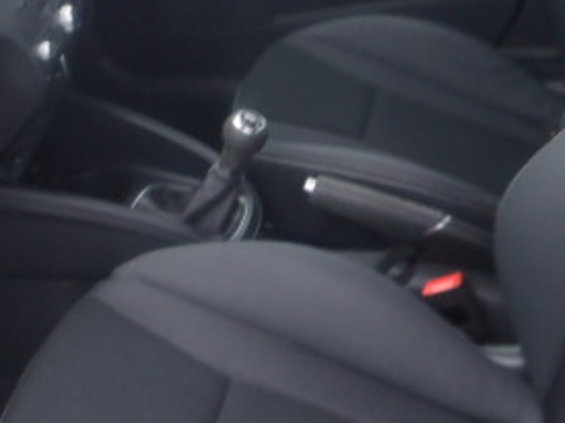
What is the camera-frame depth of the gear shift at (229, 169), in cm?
125.7
